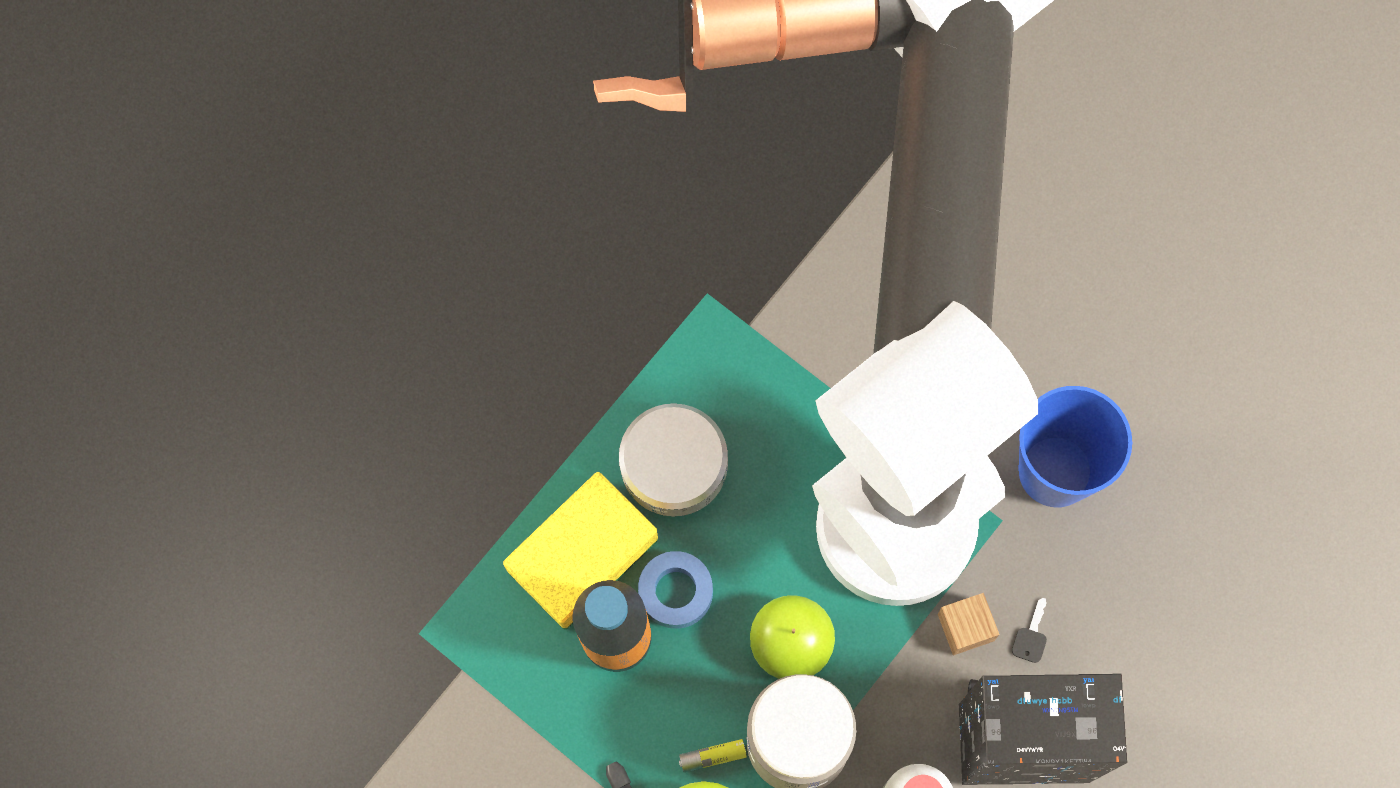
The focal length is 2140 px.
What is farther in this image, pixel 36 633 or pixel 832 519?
pixel 36 633

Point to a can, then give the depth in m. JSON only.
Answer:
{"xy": [673, 459], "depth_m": 1.664}

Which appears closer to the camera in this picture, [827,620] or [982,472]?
[982,472]

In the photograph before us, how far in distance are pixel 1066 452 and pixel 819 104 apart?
3.522ft

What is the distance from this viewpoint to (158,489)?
8.402 ft

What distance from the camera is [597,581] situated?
5.374 ft

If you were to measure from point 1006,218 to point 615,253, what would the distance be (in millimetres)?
949

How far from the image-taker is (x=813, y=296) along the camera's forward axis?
1.735 m

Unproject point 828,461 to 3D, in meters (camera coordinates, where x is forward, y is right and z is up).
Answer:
(1.698, 0.102, -0.054)

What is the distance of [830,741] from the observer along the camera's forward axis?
5.010 feet

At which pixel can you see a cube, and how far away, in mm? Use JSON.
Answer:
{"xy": [968, 624], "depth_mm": 1629}

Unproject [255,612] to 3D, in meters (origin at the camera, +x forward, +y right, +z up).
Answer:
(2.520, -0.524, -0.258)

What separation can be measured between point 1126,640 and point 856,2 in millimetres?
559

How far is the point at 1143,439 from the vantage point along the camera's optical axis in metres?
1.699

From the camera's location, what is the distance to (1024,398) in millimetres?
1319

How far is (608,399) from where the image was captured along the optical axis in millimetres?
2581

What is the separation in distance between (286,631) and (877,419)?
4.527 feet

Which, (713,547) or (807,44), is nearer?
(807,44)

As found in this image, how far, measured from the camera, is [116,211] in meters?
2.654
